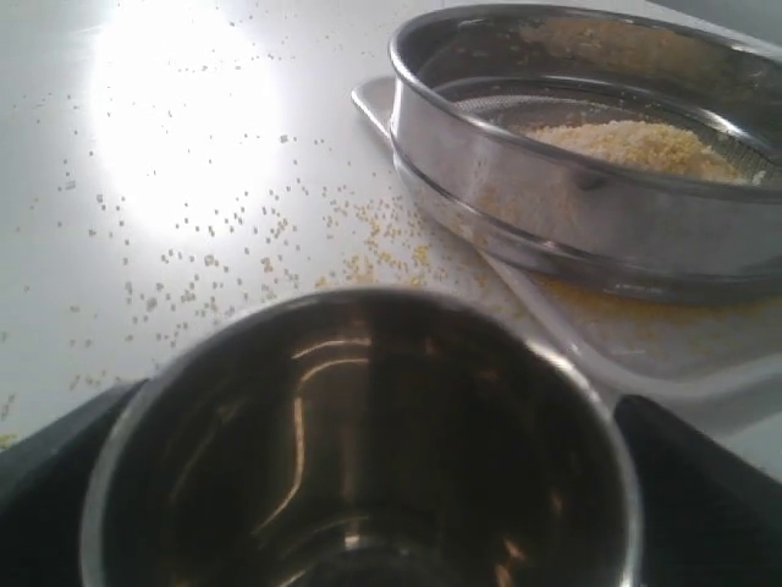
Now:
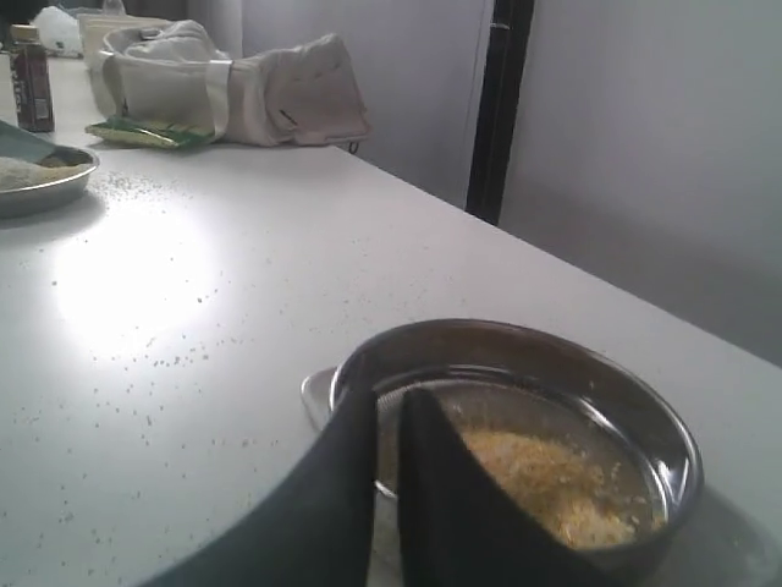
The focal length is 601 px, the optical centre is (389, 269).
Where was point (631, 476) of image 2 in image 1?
[777, 179]
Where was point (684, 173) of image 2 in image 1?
out of view
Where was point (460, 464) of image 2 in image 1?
on the gripper
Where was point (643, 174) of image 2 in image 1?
out of view
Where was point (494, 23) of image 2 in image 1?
out of view
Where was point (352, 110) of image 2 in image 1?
out of view
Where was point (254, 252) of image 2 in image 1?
out of view
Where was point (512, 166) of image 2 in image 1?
out of view
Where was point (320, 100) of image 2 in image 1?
out of view
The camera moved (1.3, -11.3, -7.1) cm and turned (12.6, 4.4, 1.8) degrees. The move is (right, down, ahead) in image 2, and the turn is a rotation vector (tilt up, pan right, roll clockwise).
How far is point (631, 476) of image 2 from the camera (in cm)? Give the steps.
Match in image 1: (777, 179)
Lens distortion: small
With the camera's turn undone = (777, 179) rotated by (-12.6, -4.4, -1.8) degrees = (710, 302)
Shift in y = 302 - 476 = -174 px
Pixels from centre = 302 - 269 = 33 px
Depth = (focal length · move down - pixels from centre · move ahead) / shift = (601 · (-11.3) - 33 · (-7.1)) / (-174) = (-6791.3 - (-234.3)) / (-174) = -6557 / (-174) = 37.7 cm
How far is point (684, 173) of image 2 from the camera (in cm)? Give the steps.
Match in image 1: out of view, so can't triangulate
Depth ≈ 106.7 cm
